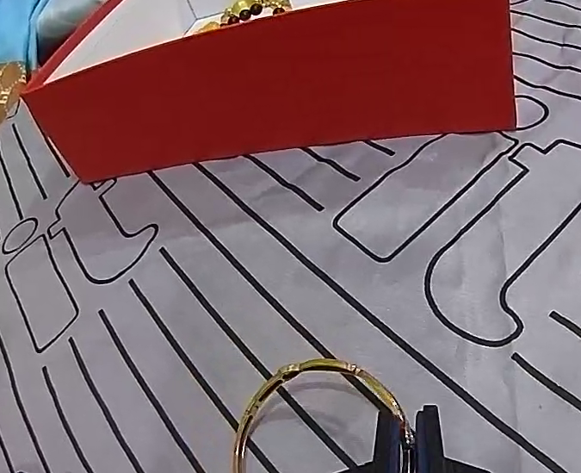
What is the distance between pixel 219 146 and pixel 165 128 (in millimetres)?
27

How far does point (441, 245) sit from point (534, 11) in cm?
17.1

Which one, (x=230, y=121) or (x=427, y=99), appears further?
(x=230, y=121)

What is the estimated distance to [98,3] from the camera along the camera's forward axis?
1.479ft

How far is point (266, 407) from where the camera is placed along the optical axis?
6.42 inches

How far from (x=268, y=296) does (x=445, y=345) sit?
0.066 metres

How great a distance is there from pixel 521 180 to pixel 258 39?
0.111 meters

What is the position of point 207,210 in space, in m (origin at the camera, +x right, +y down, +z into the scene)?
(-0.036, -0.011, 0.230)

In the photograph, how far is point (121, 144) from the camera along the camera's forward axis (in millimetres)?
255

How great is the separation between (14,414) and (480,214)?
0.208 m

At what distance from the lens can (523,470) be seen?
0.121 metres

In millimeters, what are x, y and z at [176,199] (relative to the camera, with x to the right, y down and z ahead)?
(-53, -18, 243)

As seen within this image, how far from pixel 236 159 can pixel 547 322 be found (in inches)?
6.11

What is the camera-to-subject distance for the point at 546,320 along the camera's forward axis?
14.6 centimetres

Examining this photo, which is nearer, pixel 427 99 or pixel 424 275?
pixel 424 275

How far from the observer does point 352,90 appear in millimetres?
204

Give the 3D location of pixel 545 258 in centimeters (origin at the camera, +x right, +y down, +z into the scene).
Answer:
(8.2, 0.6, 15.9)

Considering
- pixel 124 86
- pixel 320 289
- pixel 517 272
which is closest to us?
pixel 517 272

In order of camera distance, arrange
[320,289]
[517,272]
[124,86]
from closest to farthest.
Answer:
1. [517,272]
2. [320,289]
3. [124,86]

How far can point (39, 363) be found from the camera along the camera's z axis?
8.42 inches

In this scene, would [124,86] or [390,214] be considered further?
[124,86]

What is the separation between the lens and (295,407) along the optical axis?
15.9 cm

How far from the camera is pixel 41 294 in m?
0.241
